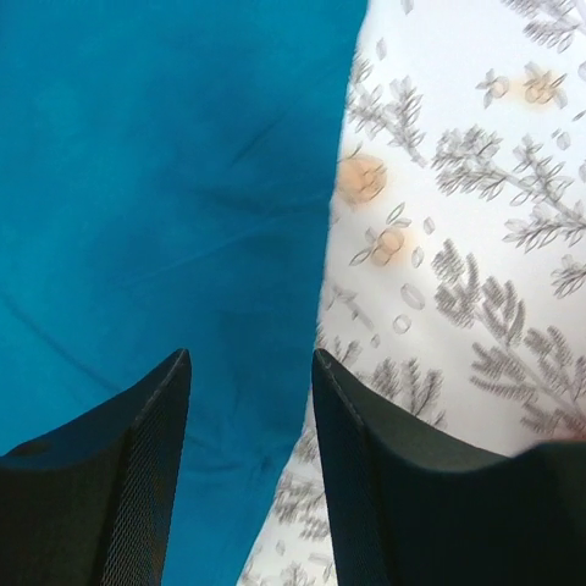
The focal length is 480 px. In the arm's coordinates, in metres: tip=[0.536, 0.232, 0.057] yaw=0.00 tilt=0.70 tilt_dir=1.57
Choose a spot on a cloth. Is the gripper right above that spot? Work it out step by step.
Cloth: pixel (482, 296)
Spot straight below the gripper: (250, 332)
Error right in the picture ≈ 0.088 m
Error up in the picture ≈ 0.015 m
Picture right, in the arm's axes = (cos(yaw), sin(yaw)) = (cos(0.00), sin(0.00)) = (1.000, 0.000)
Picture up, in the arm's axes = (-sin(yaw), cos(yaw)) = (0.000, 1.000)
Move = error right * picture right + error up * picture up = 0.088 * (1.000, 0.000) + 0.015 * (0.000, 1.000) = (0.088, 0.015) m
Goal = tip + move = (0.536, 0.232) + (0.088, 0.015) = (0.624, 0.247) m
Length of the move = sqrt(0.088^2 + 0.015^2) = 0.089 m
Lined up (within 0.02 m)? 0.089 >= 0.02, so no
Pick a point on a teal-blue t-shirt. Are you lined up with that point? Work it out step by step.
Teal-blue t-shirt: pixel (98, 176)
Spot straight below the gripper: (250, 332)
Error right in the picture ≈ -0.056 m
Error up in the picture ≈ 0.058 m
Picture right, in the arm's axes = (cos(yaw), sin(yaw)) = (cos(0.00), sin(0.00)) = (1.000, 0.000)
Picture up, in the arm's axes = (-sin(yaw), cos(yaw)) = (0.000, 1.000)
Move = error right * picture right + error up * picture up = -0.056 * (1.000, 0.000) + 0.058 * (0.000, 1.000) = (-0.056, 0.058) m
Goal = tip + move = (0.536, 0.232) + (-0.056, 0.058) = (0.480, 0.290) m
Length of the move = sqrt((-0.056)^2 + 0.058^2) = 0.081 m
Lined up (within 0.02 m)? 0.081 >= 0.02, so no
